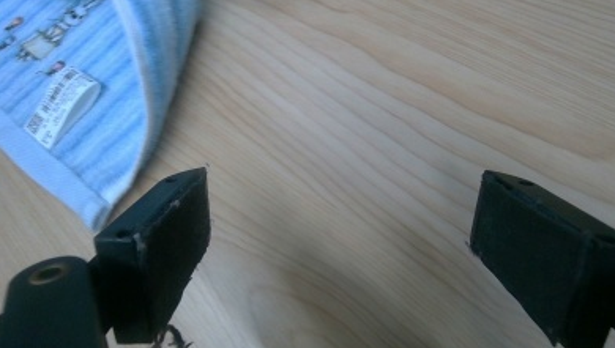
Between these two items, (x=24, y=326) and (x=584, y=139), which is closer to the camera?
(x=24, y=326)

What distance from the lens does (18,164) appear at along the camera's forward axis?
0.555ft

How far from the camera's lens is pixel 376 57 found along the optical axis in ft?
0.528

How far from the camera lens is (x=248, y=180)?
14.6cm

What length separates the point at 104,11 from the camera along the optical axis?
20.5cm

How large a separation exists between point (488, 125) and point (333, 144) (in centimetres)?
6.3

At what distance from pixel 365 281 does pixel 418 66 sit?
97mm

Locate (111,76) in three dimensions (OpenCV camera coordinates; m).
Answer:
(-0.106, -0.053, 0.183)

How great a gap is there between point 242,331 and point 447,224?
84 millimetres

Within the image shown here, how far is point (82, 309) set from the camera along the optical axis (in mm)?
52

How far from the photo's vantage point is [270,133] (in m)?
0.154

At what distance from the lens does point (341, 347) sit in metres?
0.116

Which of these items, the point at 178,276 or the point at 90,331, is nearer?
the point at 90,331

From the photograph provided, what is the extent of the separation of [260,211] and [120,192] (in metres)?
0.066

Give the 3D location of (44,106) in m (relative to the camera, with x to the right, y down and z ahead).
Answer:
(-0.141, -0.036, 0.182)

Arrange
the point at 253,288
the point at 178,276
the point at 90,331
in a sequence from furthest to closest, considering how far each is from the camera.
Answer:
the point at 253,288 > the point at 178,276 > the point at 90,331

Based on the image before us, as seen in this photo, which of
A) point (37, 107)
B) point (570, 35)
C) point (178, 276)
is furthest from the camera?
point (37, 107)

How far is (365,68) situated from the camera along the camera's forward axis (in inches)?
6.27

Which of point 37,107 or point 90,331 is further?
point 37,107

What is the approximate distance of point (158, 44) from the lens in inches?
6.15

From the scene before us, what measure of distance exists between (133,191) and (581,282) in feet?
0.518

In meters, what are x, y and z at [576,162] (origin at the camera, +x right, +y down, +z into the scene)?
(0.101, -0.004, 0.128)

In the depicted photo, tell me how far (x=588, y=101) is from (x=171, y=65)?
18.1cm
